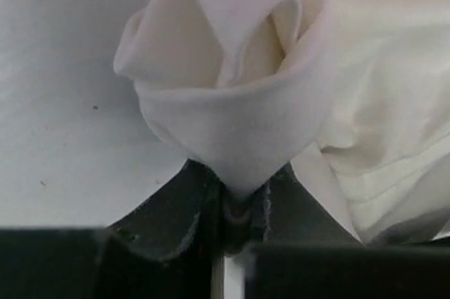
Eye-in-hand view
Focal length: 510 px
**Question:** In which direction and by how much should the end effector translate sideways to align with the fabric at x=417, y=72, in inches? Format: JSON Count left as positive.
**Answer:** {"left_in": -2.0}

**Question:** Project the fingertip-to-fabric at x=417, y=72 vector onto the approach axis: how long is it, in inches? Format: JSON
**Answer:** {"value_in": 0.9}

